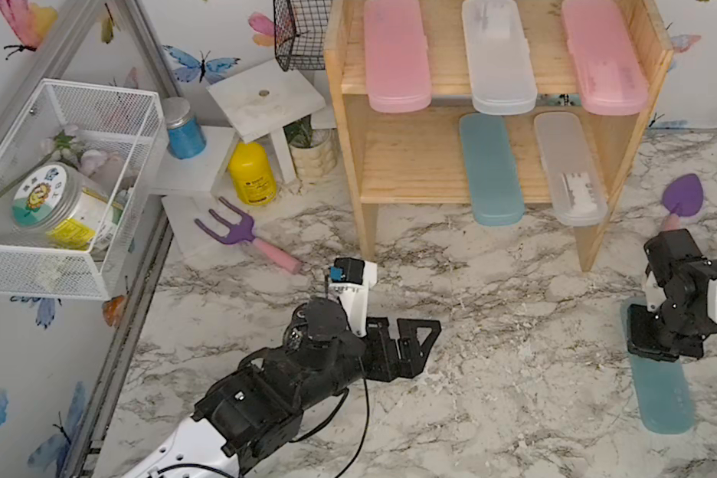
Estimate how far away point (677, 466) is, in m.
0.819
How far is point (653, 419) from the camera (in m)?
0.848
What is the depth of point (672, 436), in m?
0.850
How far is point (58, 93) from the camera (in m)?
0.766
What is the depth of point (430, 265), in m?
1.031
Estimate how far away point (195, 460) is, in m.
0.509
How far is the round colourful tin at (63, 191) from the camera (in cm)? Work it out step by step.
Real span ≈ 6.8 cm
Edge pixels: (63, 162), (63, 220)
Span in pixels = 220 − 162 = 58 px
Focal length ≈ 580 px
Depth = focal length × real span / span in pixels = 580 × 6.8 / 58 = 68.0 cm
